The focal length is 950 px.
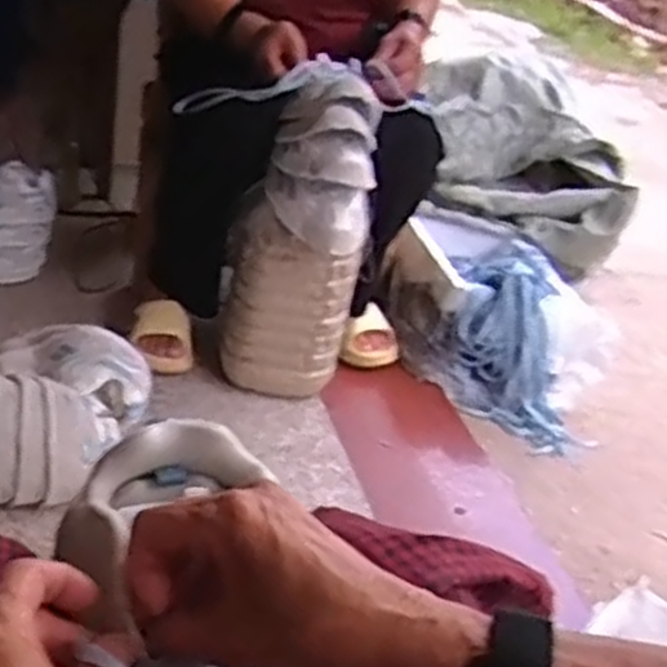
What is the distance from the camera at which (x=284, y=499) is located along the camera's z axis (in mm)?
407

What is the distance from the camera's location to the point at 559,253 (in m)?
1.89

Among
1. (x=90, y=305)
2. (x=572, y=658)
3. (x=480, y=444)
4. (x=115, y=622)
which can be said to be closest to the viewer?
(x=572, y=658)

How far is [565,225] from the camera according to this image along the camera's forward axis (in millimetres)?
1887

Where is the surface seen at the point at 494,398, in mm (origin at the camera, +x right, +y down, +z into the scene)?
(249, 106, 1565)

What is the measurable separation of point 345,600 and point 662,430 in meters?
1.44

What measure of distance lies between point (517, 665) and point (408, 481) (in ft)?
3.25

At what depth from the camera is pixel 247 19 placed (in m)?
1.33

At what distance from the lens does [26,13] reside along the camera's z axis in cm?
171.7

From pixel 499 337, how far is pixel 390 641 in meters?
1.18

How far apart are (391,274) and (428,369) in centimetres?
21.1

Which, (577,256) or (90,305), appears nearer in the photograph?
(90,305)

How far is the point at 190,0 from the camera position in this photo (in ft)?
4.77

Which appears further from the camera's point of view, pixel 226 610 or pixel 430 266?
pixel 430 266

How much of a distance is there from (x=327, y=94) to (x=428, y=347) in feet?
1.57

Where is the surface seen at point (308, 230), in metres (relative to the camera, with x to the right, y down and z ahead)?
(-0.036, -0.135, 1.289)

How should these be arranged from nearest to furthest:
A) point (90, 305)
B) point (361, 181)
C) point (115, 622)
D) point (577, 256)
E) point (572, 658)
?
point (572, 658)
point (115, 622)
point (361, 181)
point (90, 305)
point (577, 256)

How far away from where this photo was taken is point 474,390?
5.138 ft

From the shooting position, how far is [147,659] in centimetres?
42.0

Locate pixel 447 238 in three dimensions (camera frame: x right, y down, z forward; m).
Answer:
(0.202, -0.172, 1.837)

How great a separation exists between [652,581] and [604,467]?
10.81 inches

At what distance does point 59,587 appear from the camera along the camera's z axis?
397 mm

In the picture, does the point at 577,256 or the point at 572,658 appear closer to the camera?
the point at 572,658
